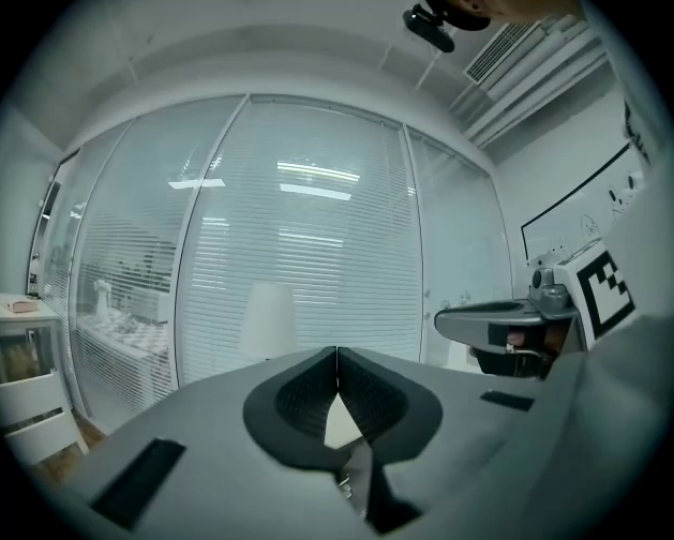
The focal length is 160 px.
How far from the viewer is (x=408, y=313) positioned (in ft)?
2.279

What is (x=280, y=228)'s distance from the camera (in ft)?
2.057

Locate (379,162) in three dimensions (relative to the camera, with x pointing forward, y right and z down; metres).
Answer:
(0.791, 0.240, -0.605)

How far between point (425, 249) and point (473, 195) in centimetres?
79.6

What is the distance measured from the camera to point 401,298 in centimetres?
69.8

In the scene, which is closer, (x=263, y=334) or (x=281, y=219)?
(x=263, y=334)

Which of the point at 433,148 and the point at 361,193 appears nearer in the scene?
the point at 361,193

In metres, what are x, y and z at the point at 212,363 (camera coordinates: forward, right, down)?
(0.493, -0.488, 0.371)

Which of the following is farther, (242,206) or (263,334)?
(242,206)

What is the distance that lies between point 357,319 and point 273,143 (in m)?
0.948

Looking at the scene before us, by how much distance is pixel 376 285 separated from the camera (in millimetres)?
682

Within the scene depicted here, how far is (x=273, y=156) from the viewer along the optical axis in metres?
0.660

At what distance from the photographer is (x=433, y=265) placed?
76.1 centimetres

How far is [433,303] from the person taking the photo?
721mm

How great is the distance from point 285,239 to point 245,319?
1.206ft

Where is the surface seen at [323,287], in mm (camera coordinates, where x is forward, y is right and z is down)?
(634, -55, 70)

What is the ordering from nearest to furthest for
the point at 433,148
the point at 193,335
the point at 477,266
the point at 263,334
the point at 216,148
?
1. the point at 263,334
2. the point at 193,335
3. the point at 216,148
4. the point at 477,266
5. the point at 433,148

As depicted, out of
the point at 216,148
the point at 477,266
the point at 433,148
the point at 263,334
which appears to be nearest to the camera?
the point at 263,334

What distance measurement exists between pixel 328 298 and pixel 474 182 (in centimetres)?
150.5

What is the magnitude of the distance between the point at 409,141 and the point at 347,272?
1.013m

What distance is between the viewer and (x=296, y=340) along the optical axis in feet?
1.298

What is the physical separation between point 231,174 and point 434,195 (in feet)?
3.635

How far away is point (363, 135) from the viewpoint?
0.804 m
